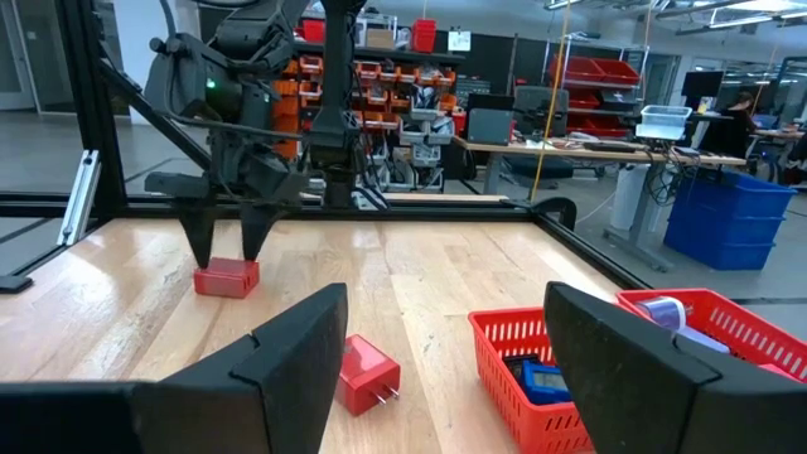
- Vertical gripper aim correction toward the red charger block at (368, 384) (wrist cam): down
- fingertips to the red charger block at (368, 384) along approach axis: 0.150 m
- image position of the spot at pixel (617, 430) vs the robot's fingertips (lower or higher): lower
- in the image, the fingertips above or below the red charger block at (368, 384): above
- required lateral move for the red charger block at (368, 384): left
